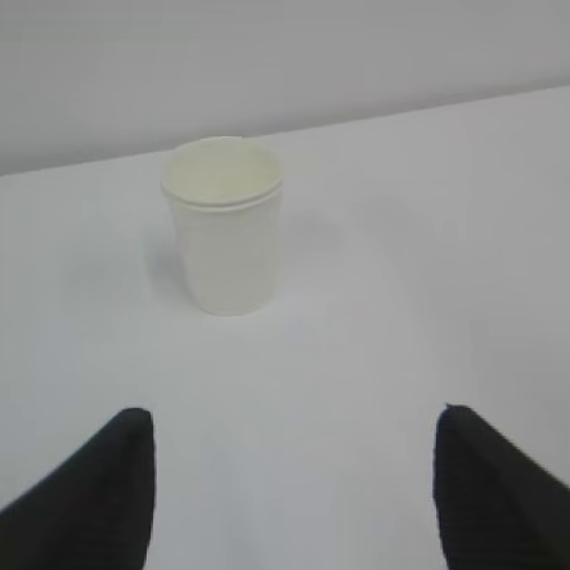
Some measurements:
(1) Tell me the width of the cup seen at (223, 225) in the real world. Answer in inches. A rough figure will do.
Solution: approximately 2 inches
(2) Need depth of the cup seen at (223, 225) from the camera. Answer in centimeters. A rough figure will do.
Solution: approximately 33 centimeters
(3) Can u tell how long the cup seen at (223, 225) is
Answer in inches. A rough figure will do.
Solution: approximately 4 inches
